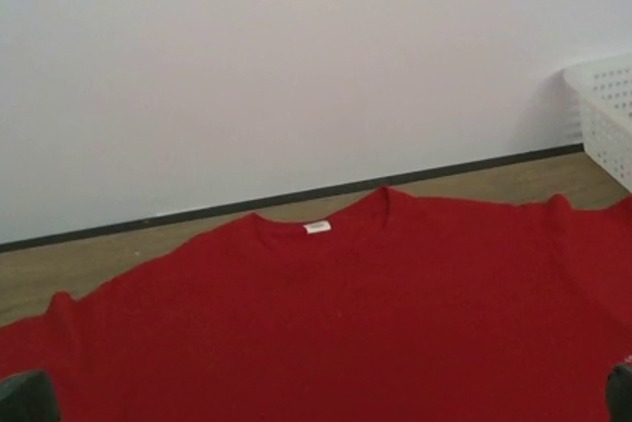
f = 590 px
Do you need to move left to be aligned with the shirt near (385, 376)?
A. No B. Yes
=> A. No
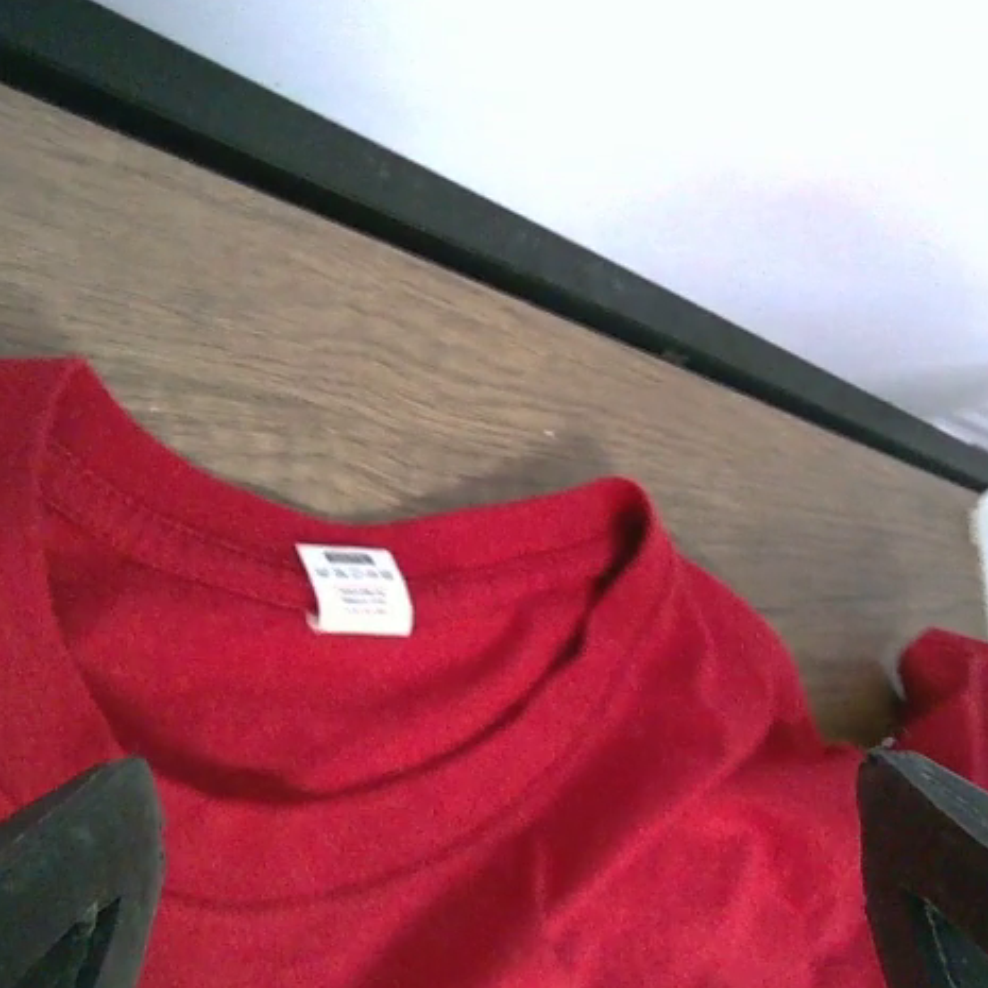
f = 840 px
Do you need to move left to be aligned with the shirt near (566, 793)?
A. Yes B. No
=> B. No
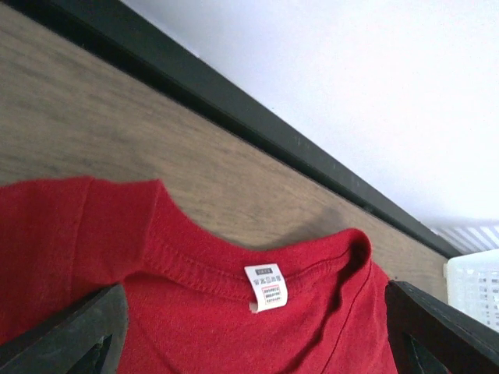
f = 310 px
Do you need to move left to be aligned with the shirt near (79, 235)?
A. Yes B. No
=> A. Yes
